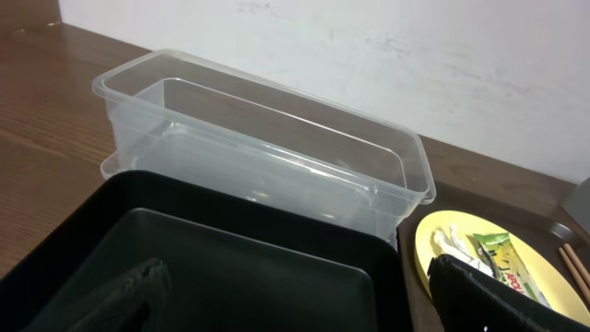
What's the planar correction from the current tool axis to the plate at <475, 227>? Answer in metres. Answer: Right: 0.23 metres, then down: 0.17 metres.
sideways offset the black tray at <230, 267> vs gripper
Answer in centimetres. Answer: Left: 6 centimetres.
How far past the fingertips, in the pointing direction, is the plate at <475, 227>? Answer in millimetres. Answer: Approximately 239 millimetres.
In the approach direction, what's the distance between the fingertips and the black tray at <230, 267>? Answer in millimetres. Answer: Approximately 125 millimetres.
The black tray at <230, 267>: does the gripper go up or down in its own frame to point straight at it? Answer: Down.
